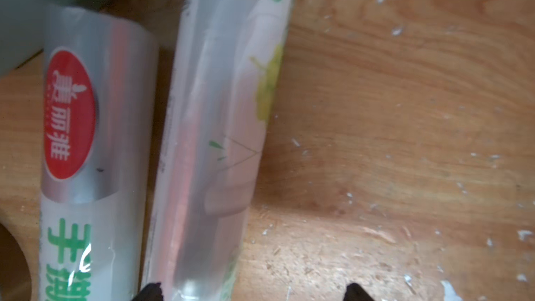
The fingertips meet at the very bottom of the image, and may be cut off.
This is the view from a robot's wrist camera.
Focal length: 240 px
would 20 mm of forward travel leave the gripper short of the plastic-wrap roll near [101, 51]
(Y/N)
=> Y
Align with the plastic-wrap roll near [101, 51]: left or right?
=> left
